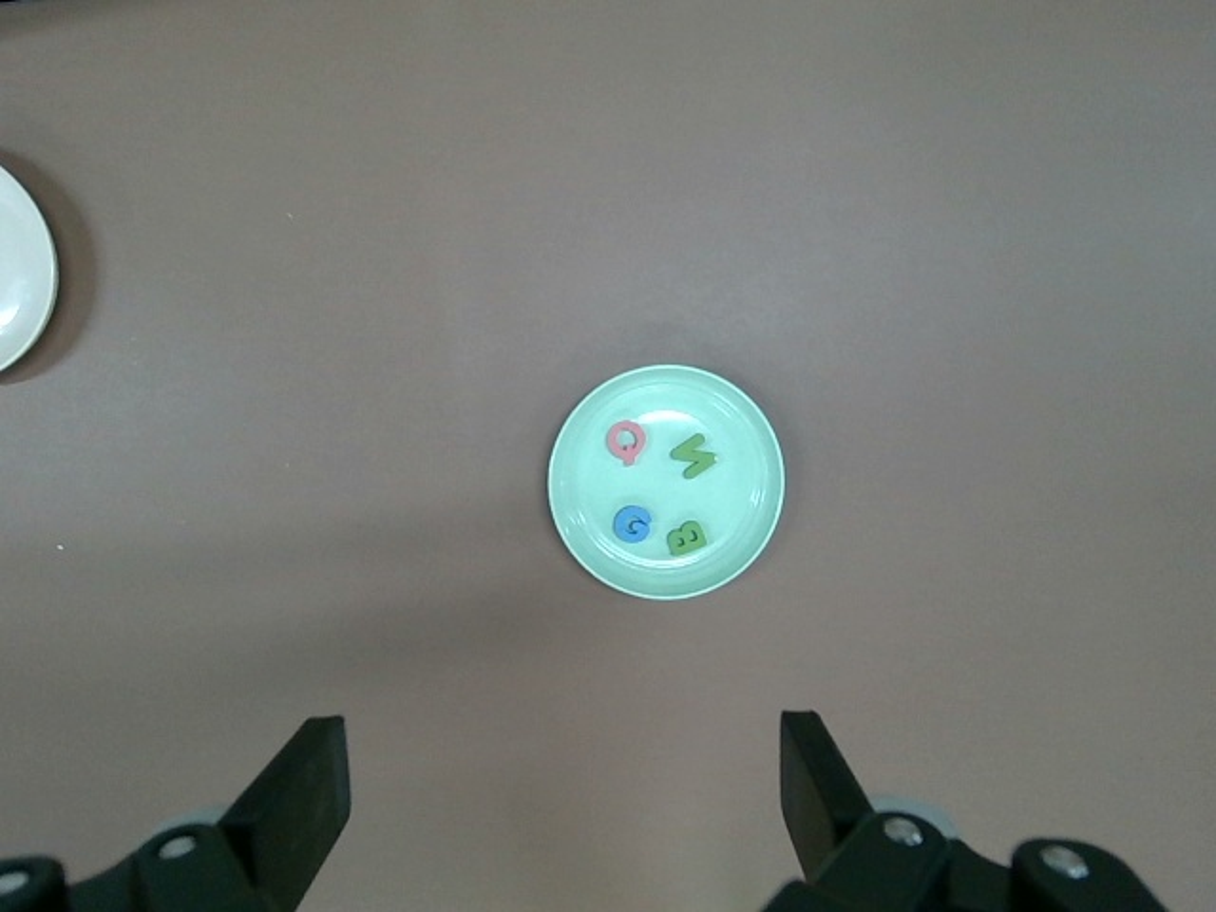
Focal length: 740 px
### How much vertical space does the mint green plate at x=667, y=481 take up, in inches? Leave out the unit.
0.7

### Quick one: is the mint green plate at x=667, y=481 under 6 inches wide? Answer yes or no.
No

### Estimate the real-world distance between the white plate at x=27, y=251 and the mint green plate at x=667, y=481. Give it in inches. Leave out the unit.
22.0

